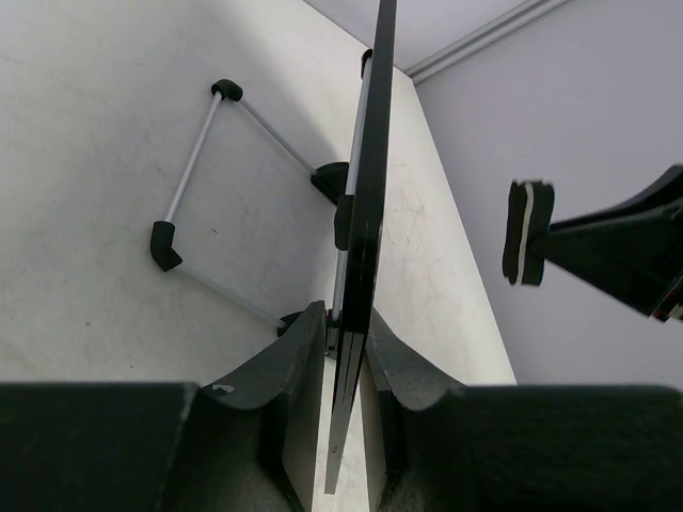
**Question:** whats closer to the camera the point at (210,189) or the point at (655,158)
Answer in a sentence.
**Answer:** Of the point at (210,189) and the point at (655,158), nearest the camera position is the point at (210,189).

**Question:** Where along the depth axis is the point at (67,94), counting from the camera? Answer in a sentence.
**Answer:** Seen from the camera, the point at (67,94) lies at a depth of 0.199 metres.

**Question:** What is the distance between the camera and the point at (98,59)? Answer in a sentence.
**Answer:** The z-distance from the camera to the point at (98,59) is 0.219 metres.

